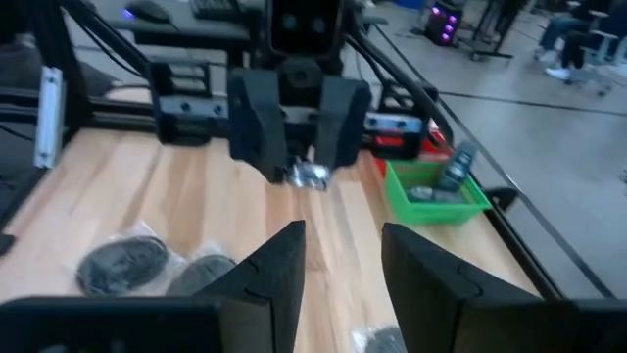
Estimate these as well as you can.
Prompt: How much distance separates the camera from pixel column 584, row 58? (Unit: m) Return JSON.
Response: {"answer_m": 3.97}

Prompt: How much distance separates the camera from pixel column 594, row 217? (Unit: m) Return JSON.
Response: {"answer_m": 2.17}

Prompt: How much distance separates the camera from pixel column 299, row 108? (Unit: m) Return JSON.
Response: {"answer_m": 0.21}

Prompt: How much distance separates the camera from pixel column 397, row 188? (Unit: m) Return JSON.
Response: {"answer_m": 0.52}

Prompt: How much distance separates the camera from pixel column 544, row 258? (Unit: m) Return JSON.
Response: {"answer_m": 1.78}

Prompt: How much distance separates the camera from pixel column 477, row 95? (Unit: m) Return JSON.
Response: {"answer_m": 3.48}

